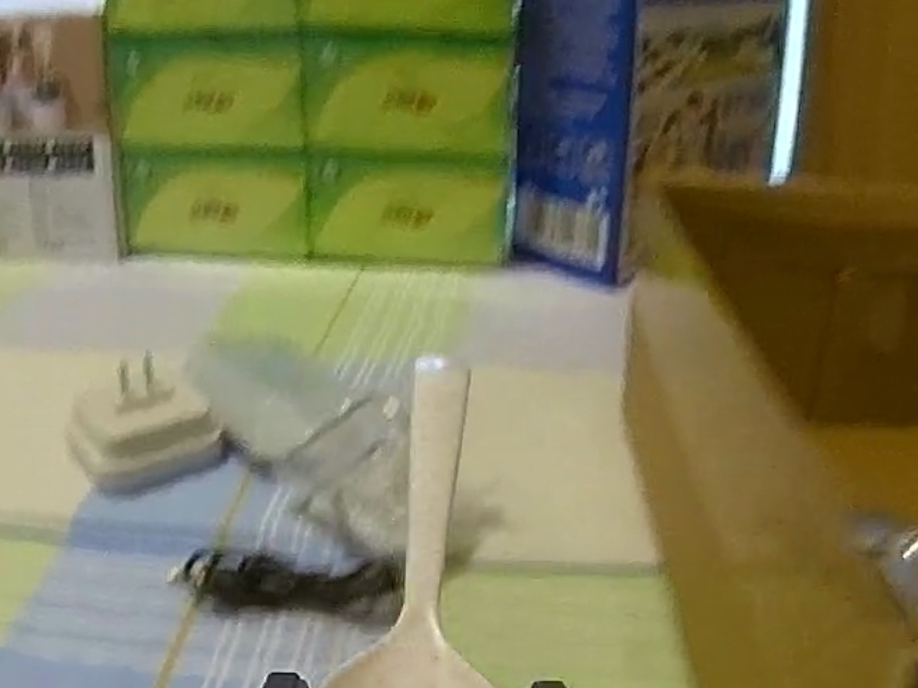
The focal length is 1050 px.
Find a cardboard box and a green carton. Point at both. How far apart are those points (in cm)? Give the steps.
Cardboard box: pixel (654, 18), depth ≈ 59.8 cm
Green carton: pixel (382, 94), depth ≈ 63.9 cm
Offset across the image ≈ 17.3 cm
Depth offset = 63.9 - 59.8 = 4.1 cm
Total distance = √(offset across the image² + depth offset²) = √(17.3² + 4.1²) = 17.8 cm
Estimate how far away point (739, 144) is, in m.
0.731
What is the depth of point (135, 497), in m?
0.462
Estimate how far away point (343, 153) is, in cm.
66.3
